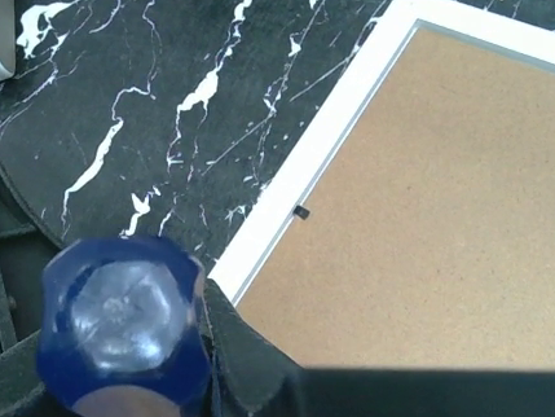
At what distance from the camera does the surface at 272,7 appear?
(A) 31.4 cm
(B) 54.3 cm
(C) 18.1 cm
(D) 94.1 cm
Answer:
A
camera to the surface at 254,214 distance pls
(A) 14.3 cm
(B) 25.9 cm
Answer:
B
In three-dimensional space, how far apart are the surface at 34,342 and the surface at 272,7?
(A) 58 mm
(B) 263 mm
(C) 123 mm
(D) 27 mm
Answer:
B
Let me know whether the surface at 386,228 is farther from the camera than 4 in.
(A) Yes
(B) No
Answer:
A
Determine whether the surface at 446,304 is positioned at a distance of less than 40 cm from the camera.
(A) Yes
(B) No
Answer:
A
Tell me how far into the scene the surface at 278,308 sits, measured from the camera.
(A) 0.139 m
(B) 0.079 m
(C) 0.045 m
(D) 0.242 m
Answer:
D
